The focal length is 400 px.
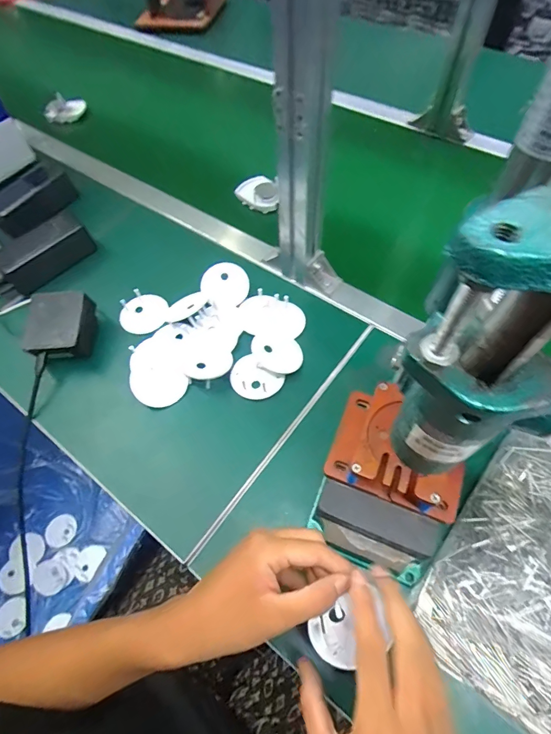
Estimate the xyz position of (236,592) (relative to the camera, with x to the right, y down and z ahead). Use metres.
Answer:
(-0.028, 0.161, 0.282)

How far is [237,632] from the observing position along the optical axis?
276 millimetres

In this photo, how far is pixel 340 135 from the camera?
68.0cm

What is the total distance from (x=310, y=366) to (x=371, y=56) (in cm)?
150.2

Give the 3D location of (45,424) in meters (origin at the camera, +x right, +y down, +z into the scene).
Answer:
(-0.270, 0.068, 0.467)

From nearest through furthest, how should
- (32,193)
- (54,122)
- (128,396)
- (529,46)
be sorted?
(128,396) → (32,193) → (54,122) → (529,46)

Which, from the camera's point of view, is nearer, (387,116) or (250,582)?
(250,582)

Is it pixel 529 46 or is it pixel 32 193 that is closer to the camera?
pixel 32 193

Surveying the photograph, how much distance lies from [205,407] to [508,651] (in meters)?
0.353

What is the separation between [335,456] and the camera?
35.2cm

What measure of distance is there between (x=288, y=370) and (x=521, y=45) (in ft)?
6.222

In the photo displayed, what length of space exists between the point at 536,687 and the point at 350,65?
170.0 cm

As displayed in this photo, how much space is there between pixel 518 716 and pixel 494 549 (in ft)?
0.382

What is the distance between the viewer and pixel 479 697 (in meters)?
0.312

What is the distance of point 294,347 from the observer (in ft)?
1.591

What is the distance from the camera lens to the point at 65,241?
53.9 cm

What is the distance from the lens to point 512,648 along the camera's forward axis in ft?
1.051

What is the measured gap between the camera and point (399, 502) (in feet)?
1.085

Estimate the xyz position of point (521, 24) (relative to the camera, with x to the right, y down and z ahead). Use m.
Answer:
(0.921, -1.283, 1.484)

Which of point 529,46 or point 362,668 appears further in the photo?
point 529,46

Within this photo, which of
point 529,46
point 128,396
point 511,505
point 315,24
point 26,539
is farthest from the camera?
point 529,46

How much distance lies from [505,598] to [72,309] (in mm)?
522

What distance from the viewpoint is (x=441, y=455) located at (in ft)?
0.673
